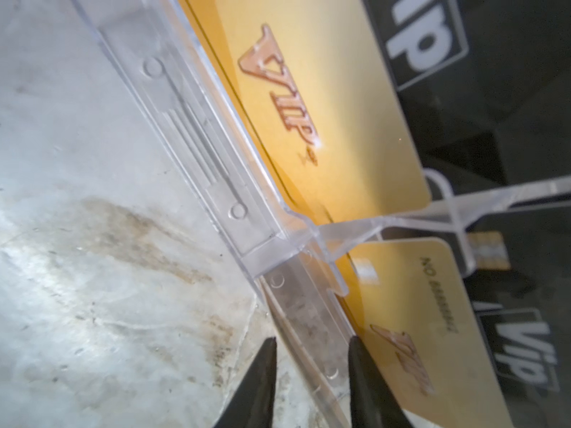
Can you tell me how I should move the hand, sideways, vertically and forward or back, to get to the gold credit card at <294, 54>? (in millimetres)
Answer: Go 3 mm left, 93 mm up and 4 mm forward.
